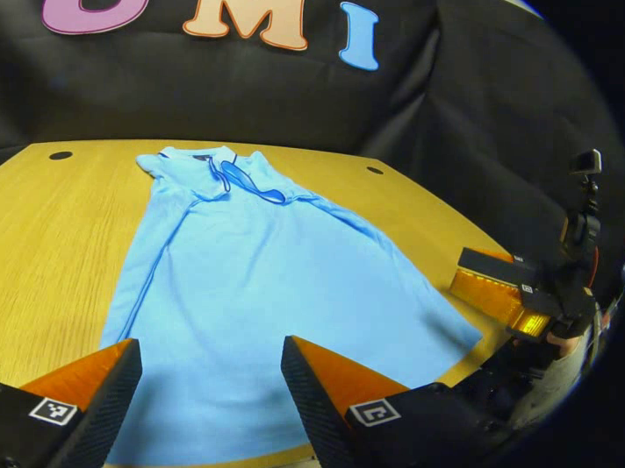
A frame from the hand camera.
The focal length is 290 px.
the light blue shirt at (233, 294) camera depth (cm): 24
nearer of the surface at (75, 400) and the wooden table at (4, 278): surface at (75, 400)
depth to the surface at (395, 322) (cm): 26
